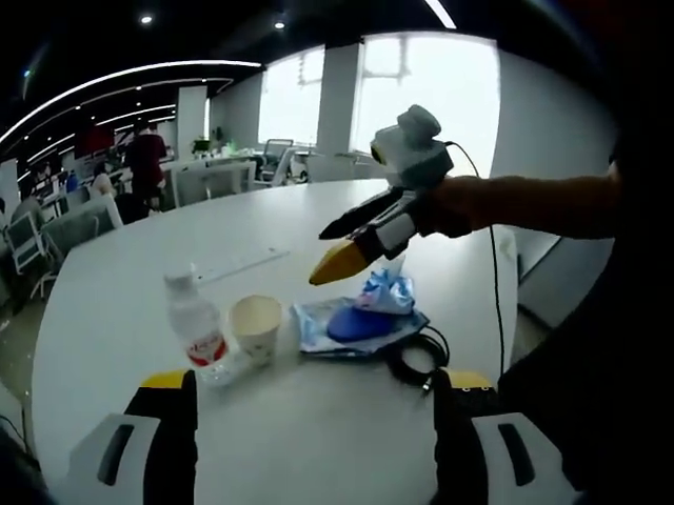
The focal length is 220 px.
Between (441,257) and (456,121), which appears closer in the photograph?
(441,257)

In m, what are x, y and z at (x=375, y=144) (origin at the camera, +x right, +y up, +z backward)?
(0.038, 0.102, -0.167)

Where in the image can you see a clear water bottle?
(195, 328)

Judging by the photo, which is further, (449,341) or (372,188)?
(372,188)

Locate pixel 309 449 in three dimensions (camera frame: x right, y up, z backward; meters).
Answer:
(-0.025, -0.212, -0.190)

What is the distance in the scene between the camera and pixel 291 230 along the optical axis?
0.614 metres

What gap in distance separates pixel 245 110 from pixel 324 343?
17.551 feet

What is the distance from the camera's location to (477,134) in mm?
1562

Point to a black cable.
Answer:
[416, 358]

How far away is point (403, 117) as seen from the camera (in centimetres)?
14.0

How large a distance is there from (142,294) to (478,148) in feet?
8.463

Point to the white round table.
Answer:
(126,284)

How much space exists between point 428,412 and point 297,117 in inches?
161.77

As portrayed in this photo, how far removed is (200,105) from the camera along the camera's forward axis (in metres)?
3.497

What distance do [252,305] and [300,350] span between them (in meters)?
0.097

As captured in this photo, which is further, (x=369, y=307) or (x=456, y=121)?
(x=456, y=121)

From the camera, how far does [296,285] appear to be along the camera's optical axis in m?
0.427

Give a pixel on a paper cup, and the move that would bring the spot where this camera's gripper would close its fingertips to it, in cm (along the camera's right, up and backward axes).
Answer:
(256, 326), offset (-8.7, -2.4, -12.8)

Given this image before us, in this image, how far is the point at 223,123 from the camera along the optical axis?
4462 mm

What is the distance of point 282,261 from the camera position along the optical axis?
0.491 metres

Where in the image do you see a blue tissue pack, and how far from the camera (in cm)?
(353, 321), 34.1 cm

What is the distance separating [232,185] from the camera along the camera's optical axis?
3.594ft
